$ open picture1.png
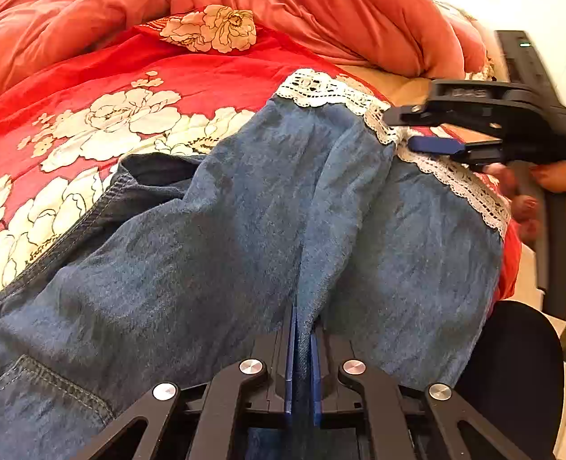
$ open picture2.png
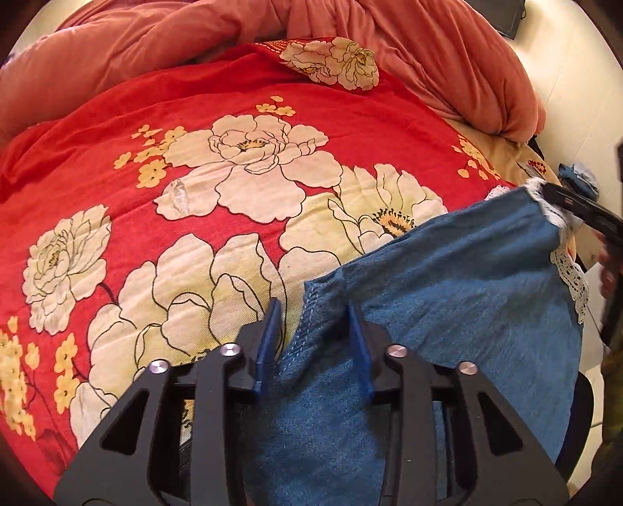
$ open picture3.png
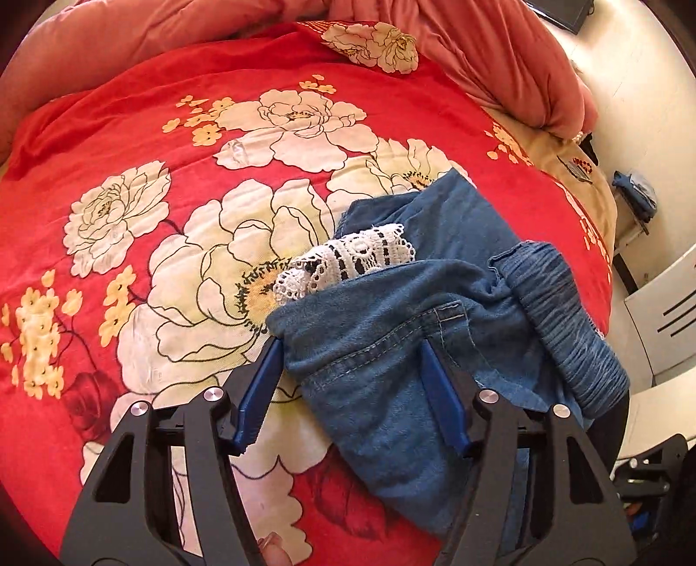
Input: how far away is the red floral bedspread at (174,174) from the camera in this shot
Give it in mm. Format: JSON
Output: {"value_mm": 170}
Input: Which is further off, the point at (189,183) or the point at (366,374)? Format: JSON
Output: {"value": "point at (189,183)"}
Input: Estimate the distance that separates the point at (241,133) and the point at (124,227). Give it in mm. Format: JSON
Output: {"value_mm": 132}
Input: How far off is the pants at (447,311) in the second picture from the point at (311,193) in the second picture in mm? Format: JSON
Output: {"value_mm": 122}
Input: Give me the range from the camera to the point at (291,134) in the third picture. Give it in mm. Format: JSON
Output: {"value_mm": 216}
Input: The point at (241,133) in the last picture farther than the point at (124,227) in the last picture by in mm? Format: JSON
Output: {"value_mm": 65}
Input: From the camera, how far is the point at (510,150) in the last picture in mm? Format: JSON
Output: {"value_mm": 301}
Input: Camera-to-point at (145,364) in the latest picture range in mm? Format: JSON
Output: {"value_mm": 105}
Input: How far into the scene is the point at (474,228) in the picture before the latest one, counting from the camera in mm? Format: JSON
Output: {"value_mm": 155}
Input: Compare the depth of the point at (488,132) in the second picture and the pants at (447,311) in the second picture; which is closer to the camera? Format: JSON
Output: {"value": "pants at (447,311) in the second picture"}
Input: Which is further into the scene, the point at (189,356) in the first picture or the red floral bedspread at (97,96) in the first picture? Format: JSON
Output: {"value": "red floral bedspread at (97,96) in the first picture"}
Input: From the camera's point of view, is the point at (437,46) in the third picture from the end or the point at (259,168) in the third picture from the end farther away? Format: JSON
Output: {"value": "point at (437,46) in the third picture from the end"}
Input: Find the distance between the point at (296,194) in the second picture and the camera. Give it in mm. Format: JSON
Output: {"value_mm": 170}
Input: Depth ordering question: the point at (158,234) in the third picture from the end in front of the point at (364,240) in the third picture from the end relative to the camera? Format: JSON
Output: {"value": true}
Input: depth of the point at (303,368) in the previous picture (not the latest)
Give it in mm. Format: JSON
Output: {"value_mm": 99}
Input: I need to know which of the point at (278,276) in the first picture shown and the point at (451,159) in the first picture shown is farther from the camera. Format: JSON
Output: {"value": "point at (451,159) in the first picture shown"}
